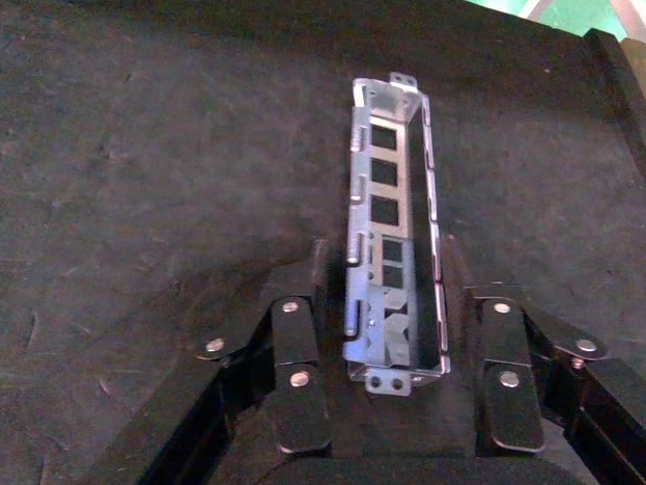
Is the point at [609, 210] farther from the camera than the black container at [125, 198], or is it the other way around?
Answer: the point at [609, 210]
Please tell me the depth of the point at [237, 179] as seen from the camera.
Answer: 18.8 cm
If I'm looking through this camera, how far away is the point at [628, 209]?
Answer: 24.5 cm
